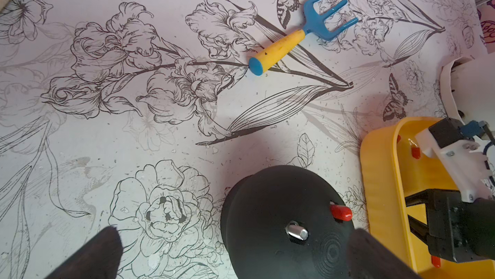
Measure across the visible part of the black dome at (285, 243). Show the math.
True size: about 10.4 cm
Opposite edges: (231, 263), (351, 220)
Apparent size = sqrt((351 - 231)^2 + (263 - 220)^2) = 127 px
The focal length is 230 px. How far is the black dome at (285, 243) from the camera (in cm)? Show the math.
Distance from the camera = focal length * true size / apparent size = 230 * 10.4 / 127 = 18.8 cm
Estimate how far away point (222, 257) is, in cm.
25.6
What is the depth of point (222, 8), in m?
0.32
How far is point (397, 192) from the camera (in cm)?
28.5
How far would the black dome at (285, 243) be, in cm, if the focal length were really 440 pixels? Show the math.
Distance from the camera = focal length * true size / apparent size = 440 * 10.4 / 127 = 36.0 cm
